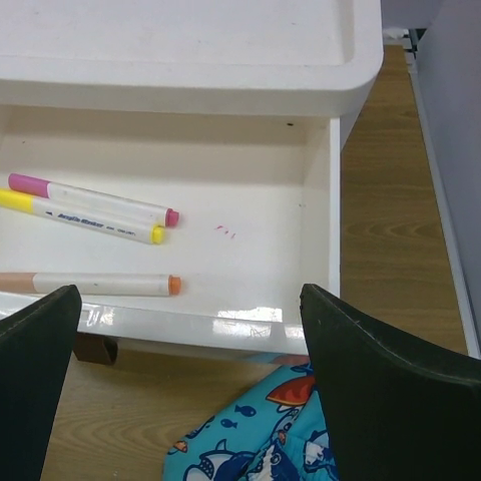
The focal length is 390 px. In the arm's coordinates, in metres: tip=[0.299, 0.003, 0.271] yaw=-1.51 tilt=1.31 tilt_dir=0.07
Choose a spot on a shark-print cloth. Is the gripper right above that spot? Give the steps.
Shark-print cloth: at (269, 436)
Going straight down, the gripper lands at: (193, 318)
Gap right in the image ~ 0.054 m
Gap up in the image ~ -0.052 m
Image right, in the arm's axes = (cos(yaw), sin(yaw)) = (cos(-1.51), sin(-1.51)) = (0.061, -0.998)
Image up, in the arm's axes = (-sin(yaw), cos(yaw)) = (0.998, 0.061)
Move = gap right * image right + gap up * image up = 0.054 * (0.061, -0.998) + (-0.052) * (0.998, 0.061) = (-0.049, -0.057) m
Target = tip + move = (0.299, 0.003) + (-0.049, -0.057) = (0.250, -0.054) m
Length of the move = sqrt((-0.049)**2 + (-0.057)**2) = 0.075 m
Lined up (within 0.02 m)? 0.075 >= 0.02, so no
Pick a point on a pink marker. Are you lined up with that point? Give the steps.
Pink marker: at (39, 187)
Going straight down, the gripper lands at: (193, 318)
Gap right in the image ~ -0.110 m
Gap up in the image ~ 0.105 m
Image right, in the arm's axes = (cos(yaw), sin(yaw)) = (cos(-1.51), sin(-1.51)) = (0.061, -0.998)
Image up, in the arm's axes = (-sin(yaw), cos(yaw)) = (0.998, 0.061)
Move = gap right * image right + gap up * image up = -0.110 * (0.061, -0.998) + 0.105 * (0.998, 0.061) = (0.098, 0.116) m
Target = tip + move = (0.299, 0.003) + (0.098, 0.116) = (0.397, 0.119) m
Length of the move = sqrt(0.098**2 + 0.116**2) = 0.152 m
Lined up (within 0.02 m)? 0.152 >= 0.02, so no
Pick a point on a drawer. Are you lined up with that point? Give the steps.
Drawer: at (252, 182)
Going straight down, the gripper lands at: (193, 318)
Gap right in the image ~ 0.037 m
Gap up in the image ~ 0.111 m
Image right, in the arm's axes = (cos(yaw), sin(yaw)) = (cos(-1.51), sin(-1.51)) = (0.061, -0.998)
Image up, in the arm's axes = (-sin(yaw), cos(yaw)) = (0.998, 0.061)
Move = gap right * image right + gap up * image up = 0.037 * (0.061, -0.998) + 0.111 * (0.998, 0.061) = (0.113, -0.030) m
Target = tip + move = (0.299, 0.003) + (0.113, -0.030) = (0.412, -0.027) m
Length of the move = sqrt(0.113**2 + (-0.030)**2) = 0.117 m
Lined up (within 0.02 m)? 0.117 >= 0.02, so no
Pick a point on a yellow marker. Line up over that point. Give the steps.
Yellow marker: at (106, 222)
Going straight down, the gripper lands at: (193, 318)
Gap right in the image ~ -0.061 m
Gap up in the image ~ 0.079 m
Image right, in the arm's axes = (cos(yaw), sin(yaw)) = (cos(-1.51), sin(-1.51)) = (0.061, -0.998)
Image up, in the arm's axes = (-sin(yaw), cos(yaw)) = (0.998, 0.061)
Move = gap right * image right + gap up * image up = -0.061 * (0.061, -0.998) + 0.079 * (0.998, 0.061) = (0.075, 0.066) m
Target = tip + move = (0.299, 0.003) + (0.075, 0.066) = (0.374, 0.069) m
Length of the move = sqrt(0.075**2 + 0.066**2) = 0.100 m
Lined up before the move (within 0.02 m)? 0.100 >= 0.02, so no
